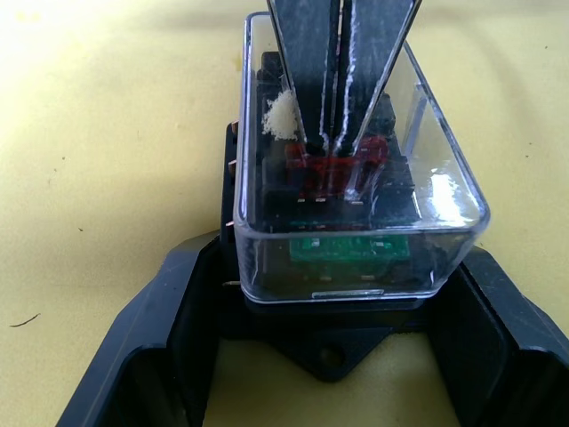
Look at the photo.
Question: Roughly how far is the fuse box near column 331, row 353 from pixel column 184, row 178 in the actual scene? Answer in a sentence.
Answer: The real-world distance between the fuse box near column 331, row 353 and pixel column 184, row 178 is approximately 71mm.

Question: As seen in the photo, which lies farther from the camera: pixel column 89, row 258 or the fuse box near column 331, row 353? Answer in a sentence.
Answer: Of pixel column 89, row 258 and the fuse box near column 331, row 353, the camera is farther from pixel column 89, row 258.

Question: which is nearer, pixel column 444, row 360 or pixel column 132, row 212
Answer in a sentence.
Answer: From the camera's viewpoint, the closer of pixel column 444, row 360 and pixel column 132, row 212 is pixel column 444, row 360.

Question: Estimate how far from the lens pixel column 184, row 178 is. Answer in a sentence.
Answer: The range from the camera to pixel column 184, row 178 is 113mm.

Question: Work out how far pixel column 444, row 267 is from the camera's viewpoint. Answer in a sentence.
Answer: Pixel column 444, row 267 lies at roughly 63mm from the camera.

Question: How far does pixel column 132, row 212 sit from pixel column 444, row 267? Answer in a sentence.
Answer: The estimated distance from pixel column 132, row 212 to pixel column 444, row 267 is 89mm.

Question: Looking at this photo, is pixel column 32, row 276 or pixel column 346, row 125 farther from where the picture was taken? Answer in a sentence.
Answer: Between pixel column 32, row 276 and pixel column 346, row 125, the object deeper in the scene is pixel column 32, row 276.

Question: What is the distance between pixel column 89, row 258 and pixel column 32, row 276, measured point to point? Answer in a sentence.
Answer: Pixel column 89, row 258 and pixel column 32, row 276 sit about 16mm from each other.

